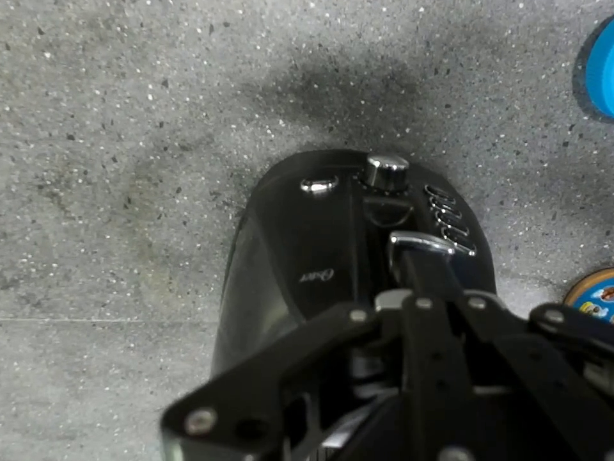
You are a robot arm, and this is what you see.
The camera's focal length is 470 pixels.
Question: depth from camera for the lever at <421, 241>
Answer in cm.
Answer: 17.3

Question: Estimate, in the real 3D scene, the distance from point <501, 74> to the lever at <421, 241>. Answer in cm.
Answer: 17.1

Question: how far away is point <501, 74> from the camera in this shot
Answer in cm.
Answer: 28.6

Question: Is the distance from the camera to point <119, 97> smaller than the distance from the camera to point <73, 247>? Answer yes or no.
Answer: yes

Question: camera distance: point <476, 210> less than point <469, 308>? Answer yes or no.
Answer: no

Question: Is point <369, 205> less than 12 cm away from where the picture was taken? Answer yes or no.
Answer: no

